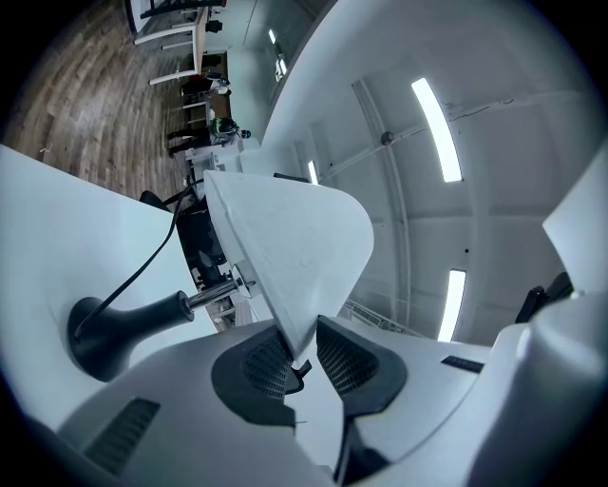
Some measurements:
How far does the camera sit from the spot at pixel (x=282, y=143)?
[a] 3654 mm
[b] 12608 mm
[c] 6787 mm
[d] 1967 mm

[a] 3654 mm

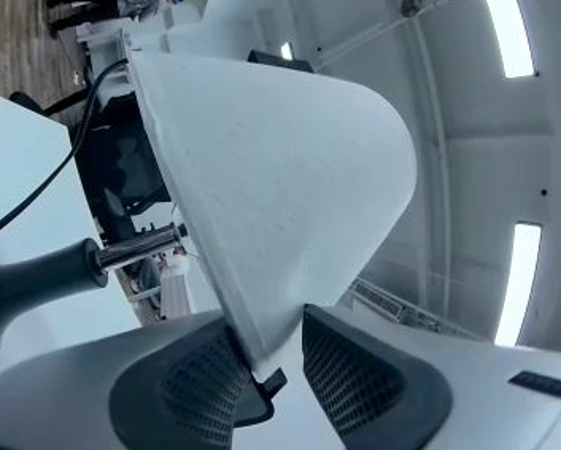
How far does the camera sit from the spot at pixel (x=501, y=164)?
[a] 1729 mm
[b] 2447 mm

[a] 1729 mm

